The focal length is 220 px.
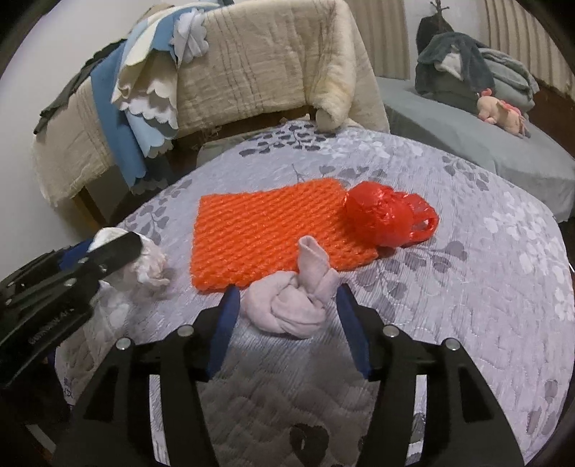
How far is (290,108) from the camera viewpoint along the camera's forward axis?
1.373 feet

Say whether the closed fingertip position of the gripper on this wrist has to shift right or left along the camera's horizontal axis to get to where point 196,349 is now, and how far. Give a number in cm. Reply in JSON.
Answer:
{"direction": "left", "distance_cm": 3.6}

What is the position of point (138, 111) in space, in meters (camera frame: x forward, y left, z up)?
(0.280, 0.269, 0.223)

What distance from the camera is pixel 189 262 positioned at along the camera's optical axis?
0.186 metres

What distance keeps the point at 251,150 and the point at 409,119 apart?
64.7 cm

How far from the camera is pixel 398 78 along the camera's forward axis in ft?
5.821

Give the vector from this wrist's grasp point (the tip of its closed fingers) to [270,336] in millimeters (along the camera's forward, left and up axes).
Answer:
(3, 13, -29)

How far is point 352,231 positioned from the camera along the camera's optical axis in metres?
0.166

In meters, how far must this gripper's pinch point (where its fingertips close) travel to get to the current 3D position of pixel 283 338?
0.029

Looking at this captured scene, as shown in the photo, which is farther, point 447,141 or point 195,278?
point 447,141

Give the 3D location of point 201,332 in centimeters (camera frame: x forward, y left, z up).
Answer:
(7.8, 3.5, -3.9)

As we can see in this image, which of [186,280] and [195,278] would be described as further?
[186,280]

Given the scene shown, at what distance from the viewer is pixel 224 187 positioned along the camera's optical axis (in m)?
0.265

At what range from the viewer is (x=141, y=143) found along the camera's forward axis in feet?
1.012

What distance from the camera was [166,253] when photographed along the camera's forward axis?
0.649 ft

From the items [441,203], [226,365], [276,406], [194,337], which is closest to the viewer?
[194,337]

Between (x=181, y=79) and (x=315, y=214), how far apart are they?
0.405 metres

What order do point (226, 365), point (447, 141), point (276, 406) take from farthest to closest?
1. point (447, 141)
2. point (226, 365)
3. point (276, 406)

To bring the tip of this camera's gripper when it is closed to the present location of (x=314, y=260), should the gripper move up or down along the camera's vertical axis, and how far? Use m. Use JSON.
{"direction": "up", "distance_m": 0.022}

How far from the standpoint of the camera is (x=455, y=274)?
140mm

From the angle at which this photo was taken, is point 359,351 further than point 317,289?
No

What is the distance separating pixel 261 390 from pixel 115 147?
0.471 meters

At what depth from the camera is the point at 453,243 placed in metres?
0.161

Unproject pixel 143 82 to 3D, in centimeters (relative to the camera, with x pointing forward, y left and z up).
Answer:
(25.6, 25.8, 27.2)

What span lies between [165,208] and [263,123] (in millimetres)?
306

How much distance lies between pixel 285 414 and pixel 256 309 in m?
0.067

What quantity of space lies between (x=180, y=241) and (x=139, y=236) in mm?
84
